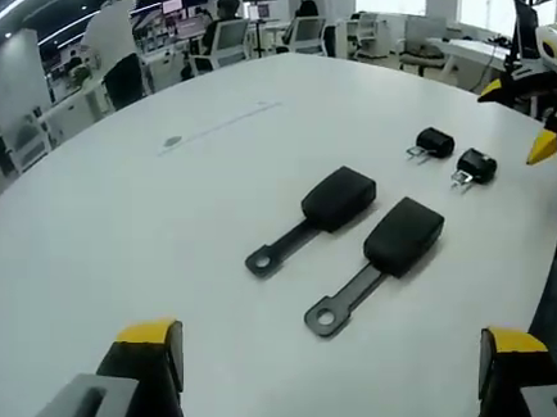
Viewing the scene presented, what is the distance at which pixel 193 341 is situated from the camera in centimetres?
19.9

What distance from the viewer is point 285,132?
449mm

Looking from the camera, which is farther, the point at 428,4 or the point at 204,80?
the point at 428,4

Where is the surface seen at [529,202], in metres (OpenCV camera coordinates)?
(0.325, -0.005, 0.243)

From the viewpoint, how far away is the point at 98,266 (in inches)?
10.93

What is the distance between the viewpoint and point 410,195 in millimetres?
290

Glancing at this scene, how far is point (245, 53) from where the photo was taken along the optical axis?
7.255 ft

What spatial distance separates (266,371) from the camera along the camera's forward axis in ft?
0.571

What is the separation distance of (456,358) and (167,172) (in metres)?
0.440

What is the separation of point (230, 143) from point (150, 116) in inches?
14.88

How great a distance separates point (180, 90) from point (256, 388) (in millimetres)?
895

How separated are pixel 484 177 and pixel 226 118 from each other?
0.482 meters

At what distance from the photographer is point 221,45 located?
2.001 meters

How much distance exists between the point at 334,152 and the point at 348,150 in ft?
0.069

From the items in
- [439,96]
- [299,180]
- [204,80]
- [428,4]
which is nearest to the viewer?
[299,180]

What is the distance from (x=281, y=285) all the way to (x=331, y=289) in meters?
0.044

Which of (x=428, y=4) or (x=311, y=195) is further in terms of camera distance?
(x=428, y=4)

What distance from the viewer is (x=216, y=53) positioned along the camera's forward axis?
2.018 metres

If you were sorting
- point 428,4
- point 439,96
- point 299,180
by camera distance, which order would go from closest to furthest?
point 299,180 < point 439,96 < point 428,4

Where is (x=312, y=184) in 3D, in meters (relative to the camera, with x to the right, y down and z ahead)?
(0.042, -0.030, 0.332)

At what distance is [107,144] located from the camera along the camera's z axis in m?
0.581

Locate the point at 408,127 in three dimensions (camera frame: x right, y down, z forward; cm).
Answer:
(22.2, -14.1, 41.6)

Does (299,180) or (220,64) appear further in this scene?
(220,64)
